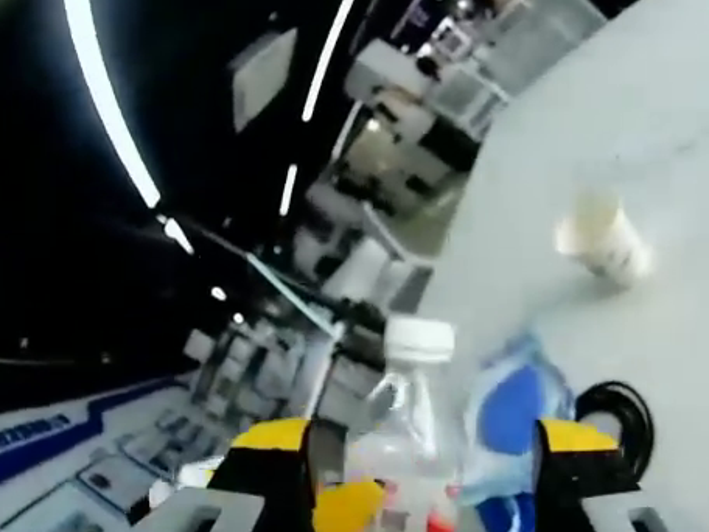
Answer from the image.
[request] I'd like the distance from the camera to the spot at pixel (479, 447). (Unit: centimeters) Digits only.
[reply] 27.4
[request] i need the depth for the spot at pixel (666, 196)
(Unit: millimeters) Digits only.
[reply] 224
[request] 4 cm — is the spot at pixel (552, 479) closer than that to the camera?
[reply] nope
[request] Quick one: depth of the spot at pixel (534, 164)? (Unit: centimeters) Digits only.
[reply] 55.7
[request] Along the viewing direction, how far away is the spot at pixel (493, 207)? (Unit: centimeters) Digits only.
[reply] 63.8
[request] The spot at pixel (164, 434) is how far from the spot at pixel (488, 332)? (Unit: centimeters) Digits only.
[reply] 363.7
